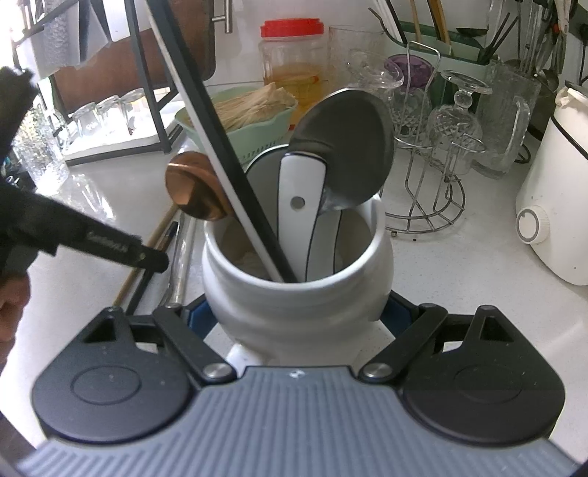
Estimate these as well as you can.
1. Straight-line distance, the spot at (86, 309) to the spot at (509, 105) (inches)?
19.9 in
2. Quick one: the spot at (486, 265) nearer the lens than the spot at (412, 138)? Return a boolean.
true
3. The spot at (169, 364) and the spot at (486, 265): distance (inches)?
10.9 in
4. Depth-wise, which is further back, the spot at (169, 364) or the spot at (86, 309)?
the spot at (86, 309)
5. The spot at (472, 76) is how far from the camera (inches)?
11.0 in
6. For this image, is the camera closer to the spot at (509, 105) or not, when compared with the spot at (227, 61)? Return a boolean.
true
